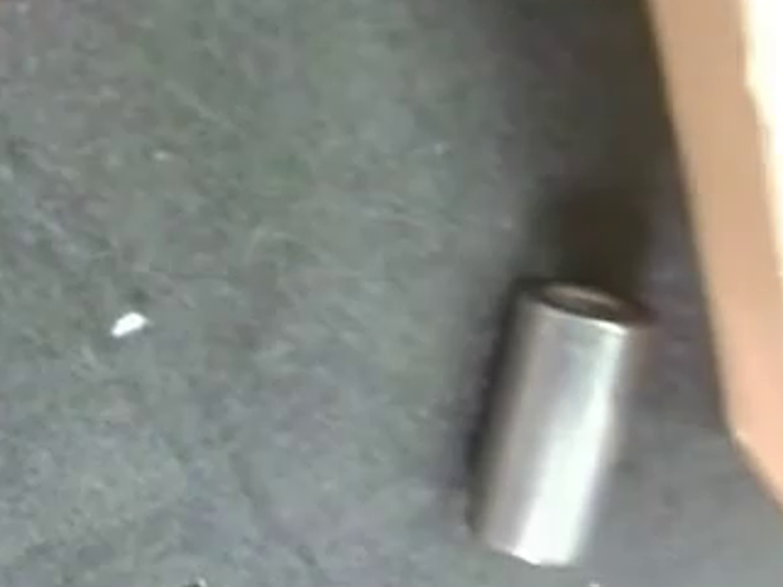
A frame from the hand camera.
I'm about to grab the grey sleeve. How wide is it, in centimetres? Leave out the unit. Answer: 2.0
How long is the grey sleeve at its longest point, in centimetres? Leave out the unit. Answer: 4.1
